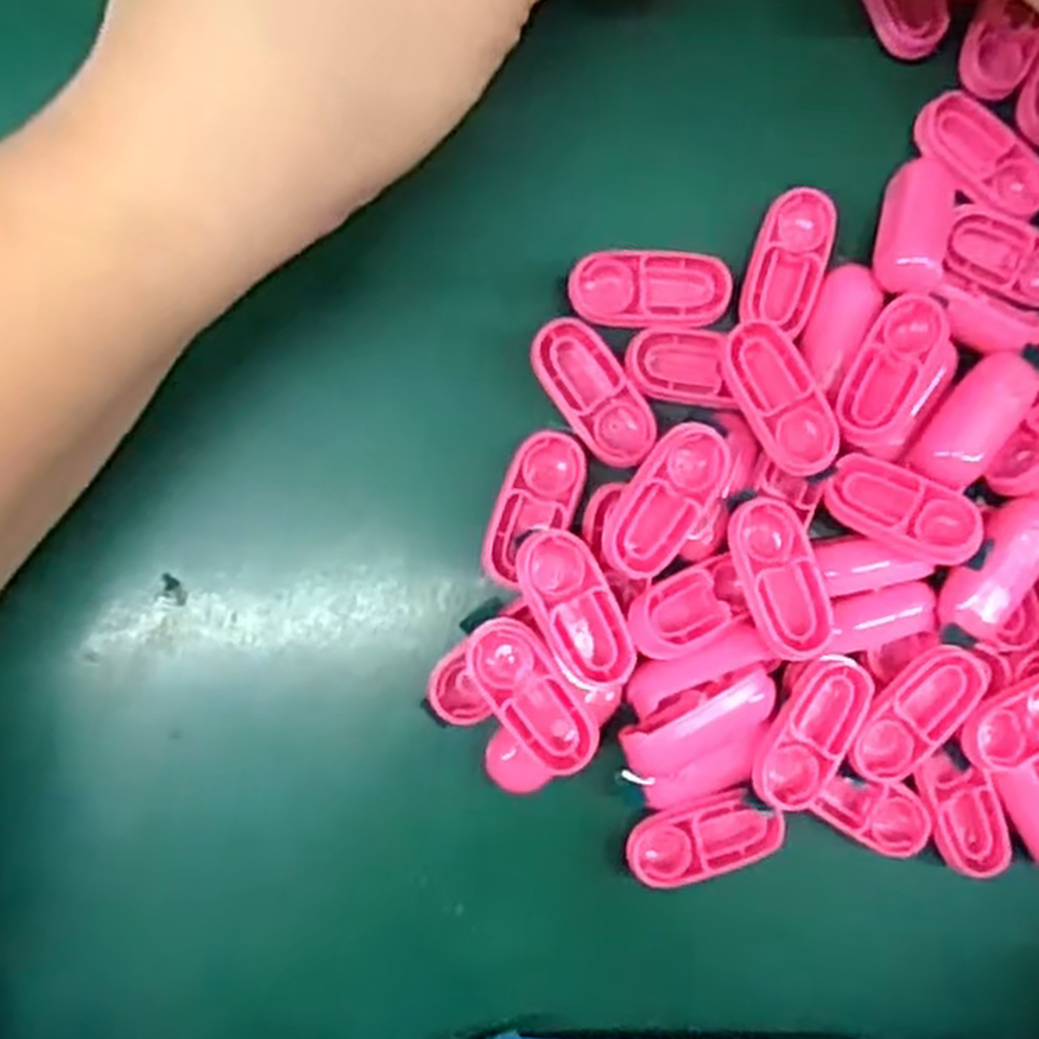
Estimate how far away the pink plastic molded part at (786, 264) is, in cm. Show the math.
Opposite edges: (813, 189), (768, 324)
True size ≈ 3.1 cm
Size in the image = √((813 - 768)² + (324 - 189)²) = 142 px
Focal length ≈ 1060 px
Depth = focal length · true size / size in the image = 1060 · 3.1 / 142 = 23.1 cm
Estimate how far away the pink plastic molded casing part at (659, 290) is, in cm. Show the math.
Opposite edges: (566, 290), (733, 290)
True size ≈ 3.6 cm
Size in the image = 733 - 566 = 167 px
Depth = focal length · true size / size in the image = 1060 · 3.6 / 167 = 22.9 cm
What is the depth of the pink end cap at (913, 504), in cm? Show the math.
Opposite edges: (827, 477), (981, 546)
True size ≈ 3.6 cm
Size in the image = √((981 - 827)² + (546 - 477)²) = 169 px
Depth = focal length · true size / size in the image = 1060 · 3.6 / 169 = 22.6 cm
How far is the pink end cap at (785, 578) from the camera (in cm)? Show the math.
Opposite edges: (752, 498), (809, 659)
True size ≈ 3.6 cm
Size in the image = √((809 - 752)² + (659 - 498)²) = 171 px
Depth = focal length · true size / size in the image = 1060 · 3.6 / 171 = 22.3 cm
